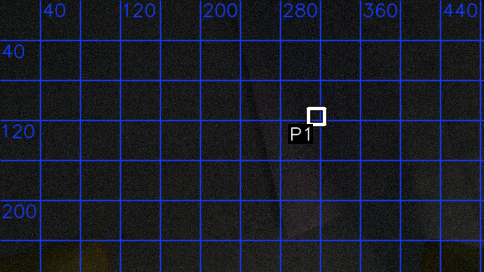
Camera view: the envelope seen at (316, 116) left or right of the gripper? Right, as far as I can tell.
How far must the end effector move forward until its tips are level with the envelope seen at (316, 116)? The envelope seen at (316, 116): 22.5 centimetres.
